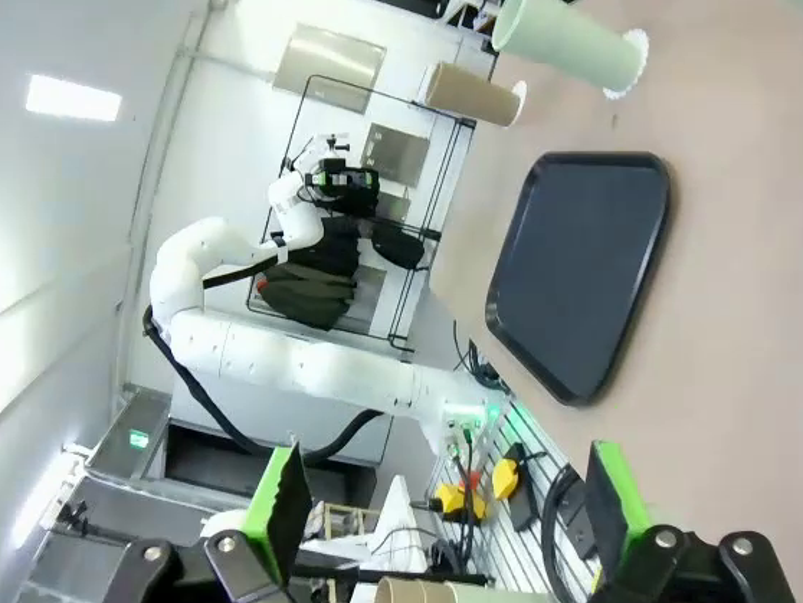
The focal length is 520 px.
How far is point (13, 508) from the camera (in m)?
2.202
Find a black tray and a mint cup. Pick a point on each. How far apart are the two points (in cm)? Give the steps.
Black tray: pixel (589, 222), depth ~ 56.5 cm
Mint cup: pixel (537, 28), depth ~ 47.9 cm
Offset in the image plane ~ 20.4 cm
Depth offset = 56.5 - 47.9 = 8.6 cm
Straight-line distance = sqrt(offset in the image plane**2 + depth offset**2) = sqrt(20.4**2 + 8.6**2) = 22.1 cm
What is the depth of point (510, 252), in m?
0.756
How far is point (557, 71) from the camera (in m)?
0.744
